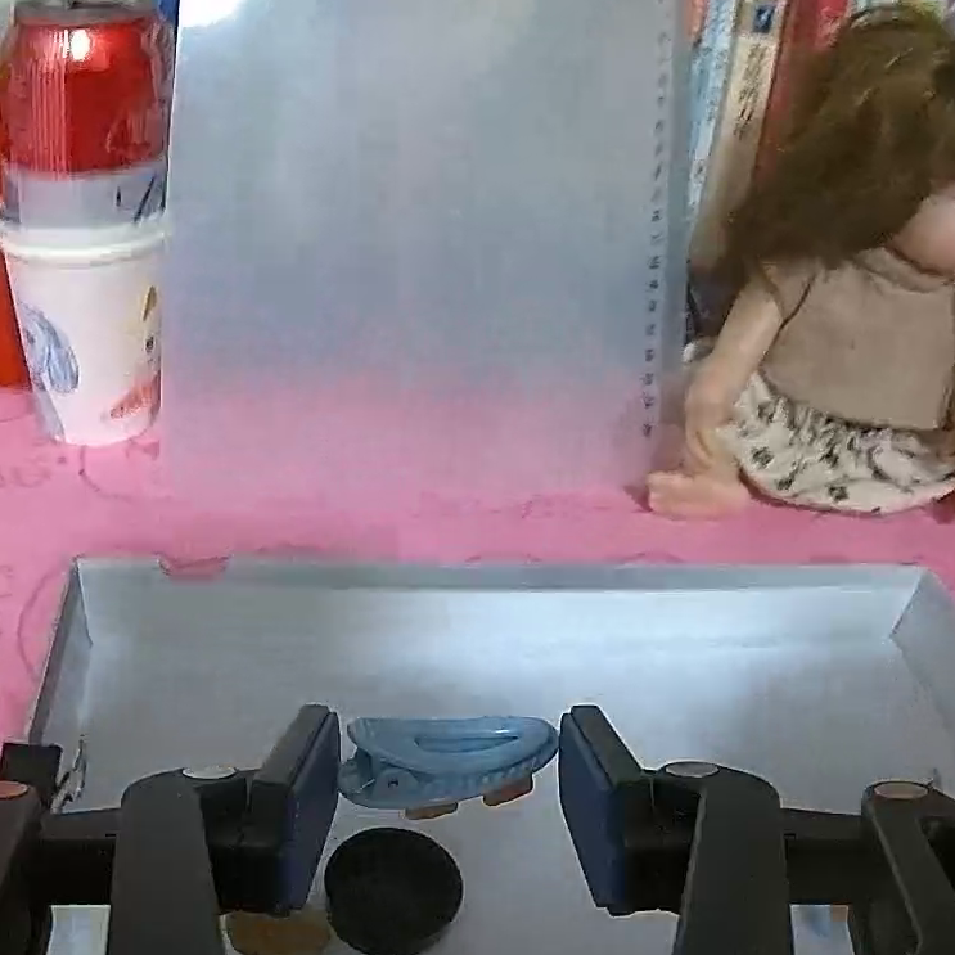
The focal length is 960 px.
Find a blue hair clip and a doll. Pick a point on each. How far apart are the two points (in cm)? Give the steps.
Blue hair clip: at (446, 761), depth ≈ 15.3 cm
Doll: at (870, 291), depth ≈ 39.2 cm
Offset across the image ≈ 23.0 cm
Depth offset = 39.2 − 15.3 = 23.9 cm
Straight-line distance = √(offset across the image² + depth offset²) = √(23.0² + 23.9²) = 33.2 cm
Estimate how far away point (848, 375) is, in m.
0.412
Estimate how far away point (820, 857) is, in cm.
9.2
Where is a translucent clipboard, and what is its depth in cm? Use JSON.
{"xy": [422, 138], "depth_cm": 37.4}
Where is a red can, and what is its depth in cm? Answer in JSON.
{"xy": [80, 86], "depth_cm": 29.5}
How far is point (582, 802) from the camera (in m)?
0.115
